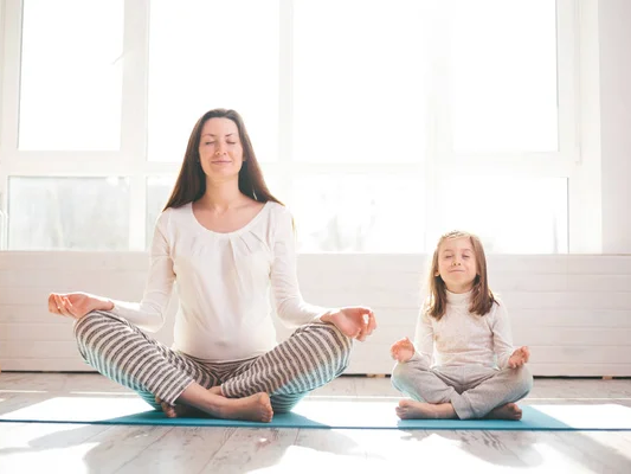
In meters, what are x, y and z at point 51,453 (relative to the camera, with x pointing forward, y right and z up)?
(1.59, -0.54, -0.44)

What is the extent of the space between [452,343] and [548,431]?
42 centimetres

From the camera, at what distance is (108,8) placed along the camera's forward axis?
4064 millimetres

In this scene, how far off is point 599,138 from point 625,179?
0.76ft

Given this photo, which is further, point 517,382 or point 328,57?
point 328,57

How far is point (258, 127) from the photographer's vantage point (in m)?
4.05

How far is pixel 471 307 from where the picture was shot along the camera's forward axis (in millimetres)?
2270

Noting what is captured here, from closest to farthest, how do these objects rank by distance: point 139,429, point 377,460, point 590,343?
point 377,460 → point 139,429 → point 590,343

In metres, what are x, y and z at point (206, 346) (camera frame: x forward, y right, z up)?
(2.16, -0.30, -0.31)

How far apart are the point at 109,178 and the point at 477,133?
1.93 meters

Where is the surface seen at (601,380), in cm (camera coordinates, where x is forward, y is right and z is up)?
(333, 122, -61)

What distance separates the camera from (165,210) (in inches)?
91.8

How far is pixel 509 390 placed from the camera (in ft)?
6.85

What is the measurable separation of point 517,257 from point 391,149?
97 cm

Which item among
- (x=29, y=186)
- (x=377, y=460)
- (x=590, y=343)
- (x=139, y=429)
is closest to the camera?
(x=377, y=460)

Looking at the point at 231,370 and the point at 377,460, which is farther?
the point at 231,370

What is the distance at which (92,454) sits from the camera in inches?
62.1

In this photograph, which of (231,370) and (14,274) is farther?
(14,274)

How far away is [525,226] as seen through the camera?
13.2 ft

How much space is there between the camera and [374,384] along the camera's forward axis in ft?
10.2

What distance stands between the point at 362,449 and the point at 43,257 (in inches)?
87.8

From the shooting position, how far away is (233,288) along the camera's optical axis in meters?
2.21

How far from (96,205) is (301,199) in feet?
3.49
